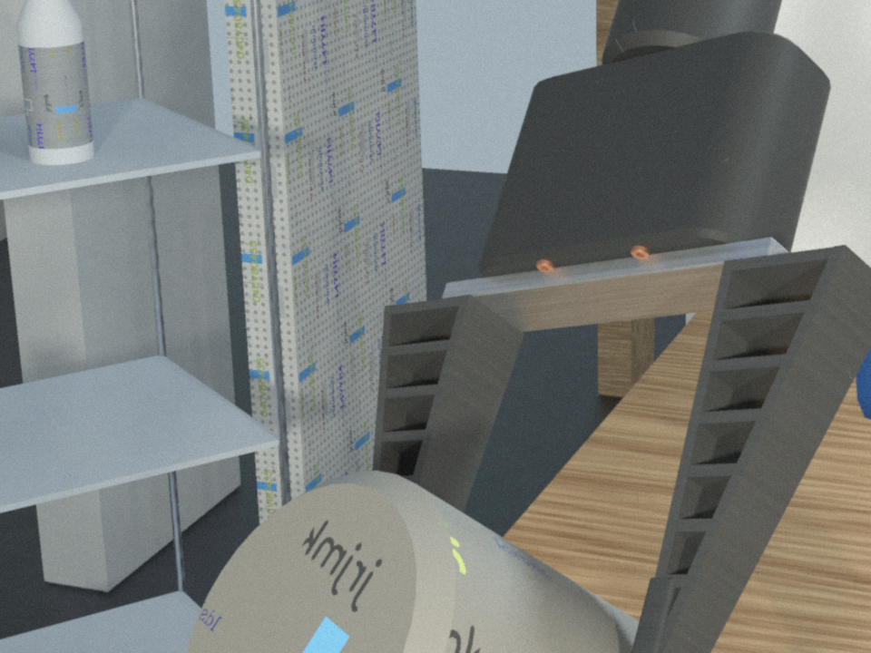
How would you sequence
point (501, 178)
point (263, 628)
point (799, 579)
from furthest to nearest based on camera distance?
point (501, 178) > point (799, 579) > point (263, 628)

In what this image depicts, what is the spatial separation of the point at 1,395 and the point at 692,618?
1677 mm

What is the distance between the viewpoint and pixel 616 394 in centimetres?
362.9

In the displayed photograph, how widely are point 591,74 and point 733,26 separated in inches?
1.69

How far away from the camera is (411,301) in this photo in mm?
2687

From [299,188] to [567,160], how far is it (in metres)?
1.80

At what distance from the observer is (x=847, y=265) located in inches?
18.05

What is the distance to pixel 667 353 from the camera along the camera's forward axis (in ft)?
4.22

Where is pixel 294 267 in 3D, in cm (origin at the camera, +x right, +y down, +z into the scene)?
(-17.2, -7.2, 233.2)

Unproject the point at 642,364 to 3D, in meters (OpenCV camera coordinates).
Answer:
(0.397, 0.072, 3.674)

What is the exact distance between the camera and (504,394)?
366.5 cm

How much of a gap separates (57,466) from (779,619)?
106.8cm

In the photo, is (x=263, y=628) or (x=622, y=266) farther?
(x=622, y=266)

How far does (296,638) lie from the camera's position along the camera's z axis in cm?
43.3

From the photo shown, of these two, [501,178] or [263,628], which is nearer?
[263,628]

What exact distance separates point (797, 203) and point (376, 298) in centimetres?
207.7

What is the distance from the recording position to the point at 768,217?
494 mm

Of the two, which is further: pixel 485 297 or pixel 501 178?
pixel 501 178

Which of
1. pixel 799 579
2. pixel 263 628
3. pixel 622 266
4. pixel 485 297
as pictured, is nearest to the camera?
pixel 263 628

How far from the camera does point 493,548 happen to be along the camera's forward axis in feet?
1.44

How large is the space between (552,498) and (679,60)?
1.858 ft

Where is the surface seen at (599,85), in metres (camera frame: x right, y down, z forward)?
(0.046, -0.068, 0.543)

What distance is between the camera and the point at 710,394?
1.539ft
